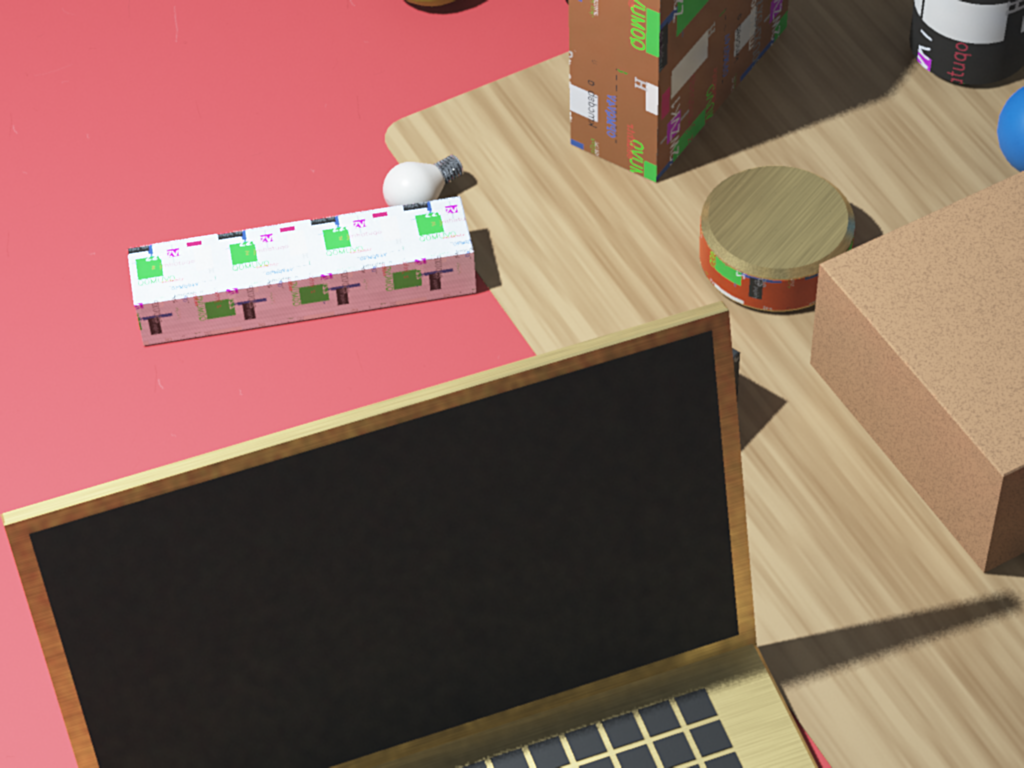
camera to the can at [773, 235] distance pls
[A] 1.40 meters [B] 0.78 meters
=> [A]
In this photo, does the box at [301, 270] lie less than 2 meters from the point the shot was taken from?
[A] Yes [B] No
=> [A]
Looking at this photo, what's the depth of the bulb at [419, 181]?
[A] 0.50 meters [B] 0.85 meters [C] 1.44 meters [D] 2.45 meters
=> [C]
Which lies at a shorter distance from the camera: the point at [781, 20] or the point at [0, 631]?
[A] the point at [781, 20] [B] the point at [0, 631]
=> [B]
Camera distance of the point at [10, 557]?
[A] 0.62 meters [B] 0.29 meters [C] 2.83 meters [D] 1.33 meters
=> [D]
Need to know the nearer one: the point at [435, 503] or the point at [702, 226].
[A] the point at [702, 226] [B] the point at [435, 503]
=> [B]
depth of the point at [371, 128]
[A] 3.23 meters [B] 1.51 meters
=> [B]
